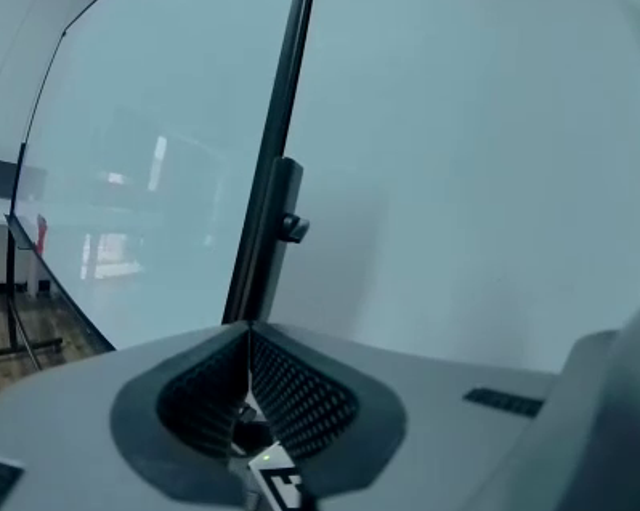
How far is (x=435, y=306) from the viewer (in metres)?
0.792

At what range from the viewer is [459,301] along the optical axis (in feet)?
2.524

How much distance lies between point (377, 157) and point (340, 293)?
485 mm

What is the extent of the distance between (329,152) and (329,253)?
369mm

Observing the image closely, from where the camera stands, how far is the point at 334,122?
841mm

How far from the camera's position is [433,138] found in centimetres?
75.3

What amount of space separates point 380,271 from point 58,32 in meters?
2.515

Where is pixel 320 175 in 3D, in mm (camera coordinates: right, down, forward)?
(8, -292, 874)

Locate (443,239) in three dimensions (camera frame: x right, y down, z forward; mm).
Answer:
(389, -39, 774)

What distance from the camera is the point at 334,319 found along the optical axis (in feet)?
2.922

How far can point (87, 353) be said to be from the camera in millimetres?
1041

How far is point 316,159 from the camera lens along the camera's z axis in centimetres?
87.2

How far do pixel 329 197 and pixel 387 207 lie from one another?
202mm

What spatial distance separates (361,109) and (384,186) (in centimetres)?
29.9

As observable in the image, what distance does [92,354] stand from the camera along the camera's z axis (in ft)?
3.462

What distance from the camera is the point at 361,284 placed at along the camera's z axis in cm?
85.7

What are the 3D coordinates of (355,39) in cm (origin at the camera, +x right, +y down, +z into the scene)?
(20.7, -85.8, 77.6)

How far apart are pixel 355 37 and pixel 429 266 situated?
0.918 meters
